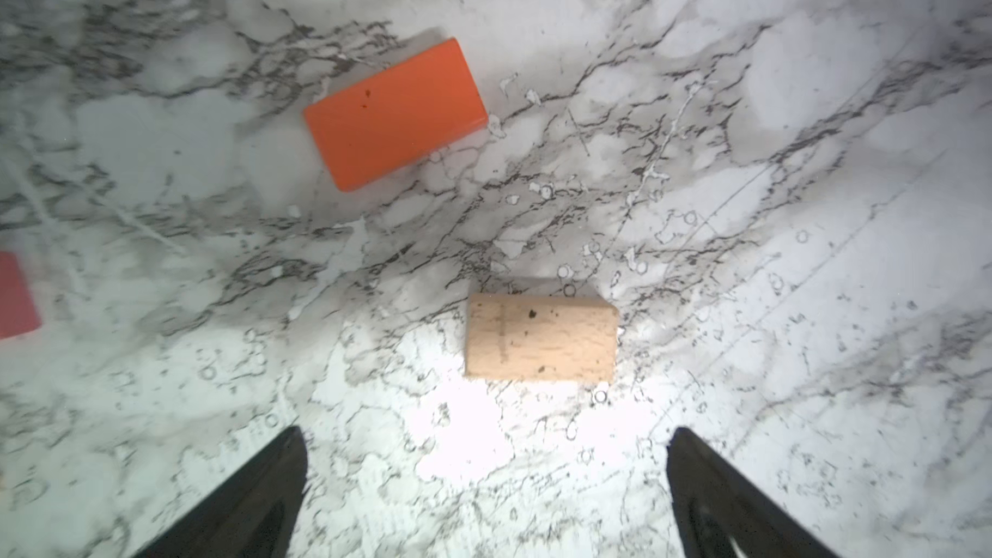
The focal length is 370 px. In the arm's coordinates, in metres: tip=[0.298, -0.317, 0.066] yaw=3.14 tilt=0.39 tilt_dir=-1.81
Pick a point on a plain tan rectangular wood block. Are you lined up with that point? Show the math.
Plain tan rectangular wood block: pixel (532, 338)
Spot straight below the gripper: (468, 369)
Gap right in the picture ≈ 0.025 m
Gap up in the picture ≈ 0.011 m
Picture right, in the arm's axes = (cos(yaw), sin(yaw)) = (cos(3.14), sin(3.14)) = (-1.000, 0.002)
Picture up, in the arm's axes = (-sin(yaw), cos(yaw)) = (-0.002, -1.000)
Move = gap right × picture right + gap up × picture up = 0.025 × (-1.000, 0.002) + 0.011 × (-0.002, -1.000) = (-0.025, -0.011) m
Target = tip + move = (0.298, -0.317) + (-0.025, -0.011) = (0.273, -0.328) m
Distance to move = √((-0.025)² + (-0.011)²) = 0.027 m
Lined up (within 0.02 m)? 0.027 ≥ 0.02, so no
